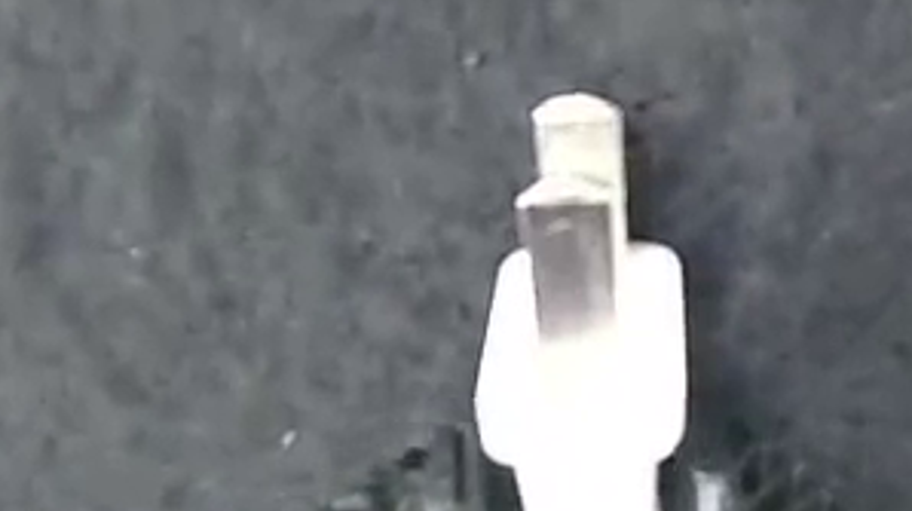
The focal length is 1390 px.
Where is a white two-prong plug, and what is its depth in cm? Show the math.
Position in the image: (573, 365)
Edges: (475, 396), (682, 413)
Apparent size = sqrt((682 - 475)^2 + (413 - 396)^2) = 208 px
True size ≈ 1.6 cm
Depth = focal length * true size / apparent size = 1390 * 1.6 / 208 = 10.7 cm
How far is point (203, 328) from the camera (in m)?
0.11
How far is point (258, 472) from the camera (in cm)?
11.8
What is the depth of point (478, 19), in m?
0.10
